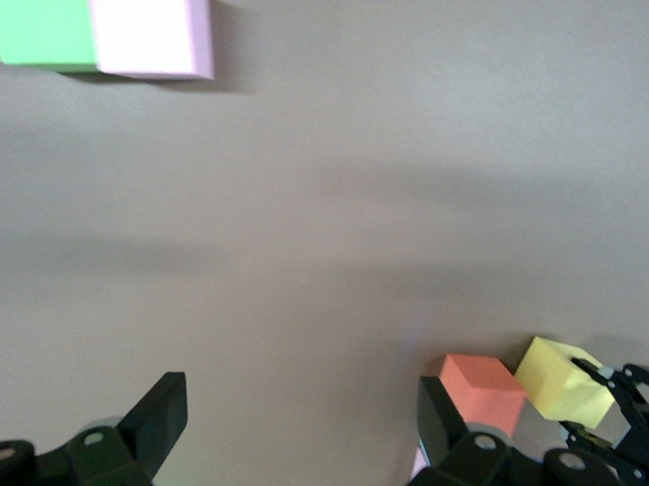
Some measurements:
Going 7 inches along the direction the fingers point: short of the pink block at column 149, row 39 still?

no

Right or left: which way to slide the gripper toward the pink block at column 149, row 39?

left

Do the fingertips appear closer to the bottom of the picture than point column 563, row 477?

no

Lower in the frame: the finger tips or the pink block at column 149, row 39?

the finger tips

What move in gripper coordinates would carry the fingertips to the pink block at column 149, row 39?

left: 4.1 inches, up: 7.4 inches, forward: 4.0 inches

